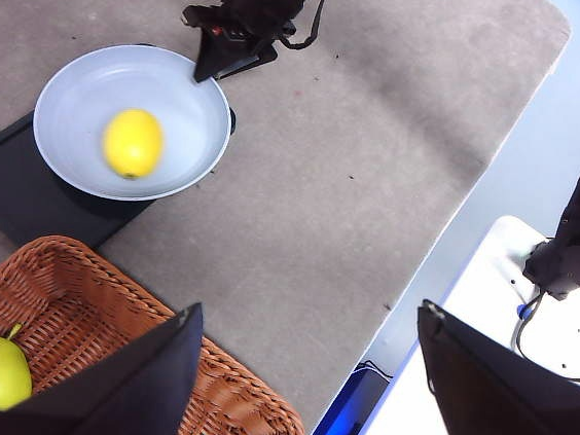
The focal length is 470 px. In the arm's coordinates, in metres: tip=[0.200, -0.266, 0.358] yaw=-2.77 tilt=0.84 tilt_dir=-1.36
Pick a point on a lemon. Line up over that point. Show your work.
Lemon: at (133, 143)
Going straight down, the gripper lands at: (249, 413)
Offset right in the picture: about -0.137 m
Offset up in the picture: about 0.260 m
Picture right, in the arm's axes = (cos(yaw), sin(yaw)) = (cos(-2.77), sin(-2.77)) = (-0.932, -0.363)
Picture up, in the arm's axes = (-sin(yaw), cos(yaw)) = (0.363, -0.932)
Move = offset right * picture right + offset up * picture up = -0.137 * (-0.932, -0.363) + 0.260 * (0.363, -0.932) = (0.222, -0.193) m
Goal = tip + move = (0.200, -0.266) + (0.222, -0.193) = (0.422, -0.459) m
Distance to move = sqrt(0.222^2 + (-0.193)^2) = 0.294 m
Lined up to begin with (within 0.02 m)? 0.294 >= 0.02, so no
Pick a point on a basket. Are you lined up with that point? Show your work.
Basket: at (98, 315)
Going straight down, the gripper lands at: (249, 413)
Offset right in the picture: about -0.145 m
Offset up in the picture: about 0.088 m
Picture right, in the arm's axes = (cos(yaw), sin(yaw)) = (cos(-2.77), sin(-2.77)) = (-0.932, -0.363)
Picture up, in the arm's axes = (-sin(yaw), cos(yaw)) = (0.363, -0.932)
Move = offset right * picture right + offset up * picture up = -0.145 * (-0.932, -0.363) + 0.088 * (0.363, -0.932) = (0.167, -0.029) m
Goal = tip + move = (0.200, -0.266) + (0.167, -0.029) = (0.367, -0.295) m
Distance to move = sqrt(0.167^2 + (-0.029)^2) = 0.169 m
Lined up (within 0.02 m)? 0.169 >= 0.02, so no
